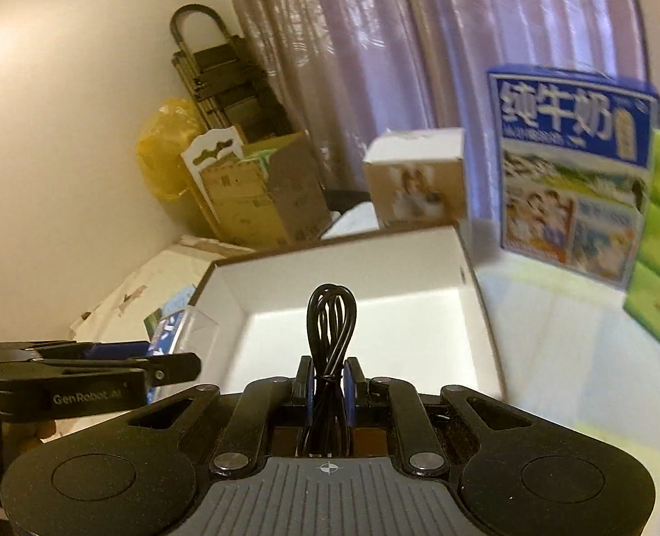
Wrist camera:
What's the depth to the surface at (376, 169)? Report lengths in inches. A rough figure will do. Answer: 17
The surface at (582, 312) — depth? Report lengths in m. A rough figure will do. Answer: 0.34
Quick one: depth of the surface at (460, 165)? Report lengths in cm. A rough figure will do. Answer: 37
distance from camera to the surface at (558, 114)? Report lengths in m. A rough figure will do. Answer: 0.29
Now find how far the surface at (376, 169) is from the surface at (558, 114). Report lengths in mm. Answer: 248
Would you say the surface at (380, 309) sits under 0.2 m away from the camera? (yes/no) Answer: No.
